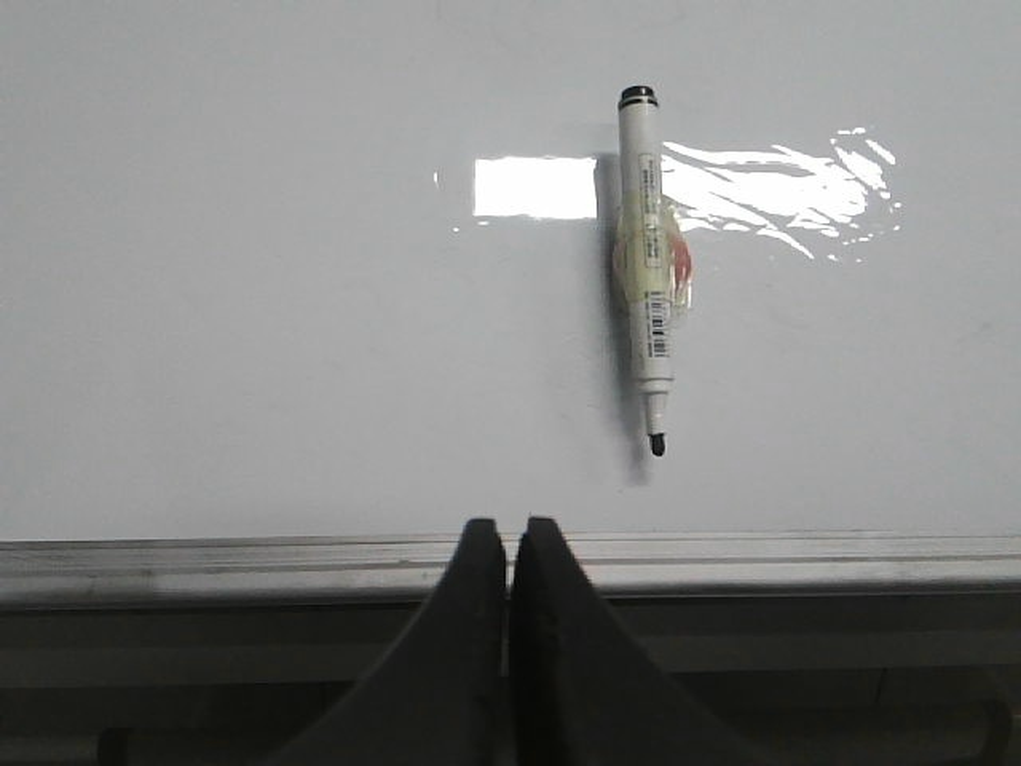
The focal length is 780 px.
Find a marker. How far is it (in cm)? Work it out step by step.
Pixel: (643, 259)
Edge pixels: (644, 86), (644, 423)
Size in pixels = 423 - 86 = 337 px
Real size ≈ 12.5 cm
Distance = focal length × real size / size in pixels = 780 × 12.5 / 337 = 28.9 cm
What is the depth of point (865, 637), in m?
0.297
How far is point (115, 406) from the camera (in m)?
0.269
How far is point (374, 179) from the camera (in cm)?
30.3
